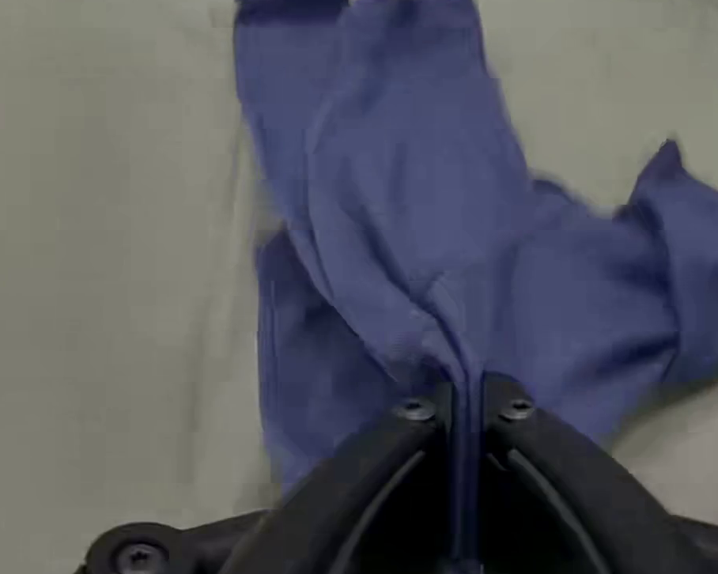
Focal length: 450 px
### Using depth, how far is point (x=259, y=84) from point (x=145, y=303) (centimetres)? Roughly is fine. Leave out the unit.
13

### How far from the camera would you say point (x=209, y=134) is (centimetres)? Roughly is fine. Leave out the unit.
26

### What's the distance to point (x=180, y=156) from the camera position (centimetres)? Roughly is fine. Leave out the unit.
25

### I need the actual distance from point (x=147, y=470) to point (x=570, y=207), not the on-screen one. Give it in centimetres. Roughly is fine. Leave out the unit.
20

